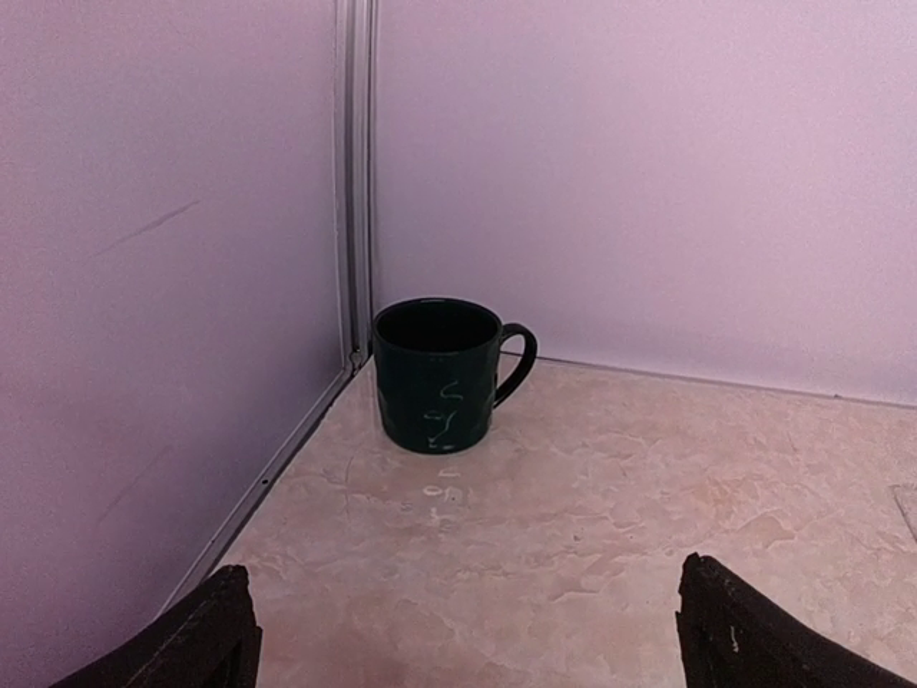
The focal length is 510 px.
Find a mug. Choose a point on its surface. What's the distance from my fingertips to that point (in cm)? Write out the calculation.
Where the fingertips would meet: pixel (466, 595), depth ≈ 9.4 cm
Mug: pixel (437, 374), depth ≈ 31.3 cm
Forward = object depth - fingertip depth = 31.3 - 9.4 = 21.9 cm
Right of the fingertips ≈ -1.5 cm
Down from the fingertips ≈ -3.3 cm
Distance = √(forward² + right² + down²) = √(21.9² + (-1.5)² + (-3.3)²) = 22.2 cm
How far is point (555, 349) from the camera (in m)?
0.504
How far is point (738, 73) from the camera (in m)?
0.353
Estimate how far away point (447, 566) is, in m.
0.264
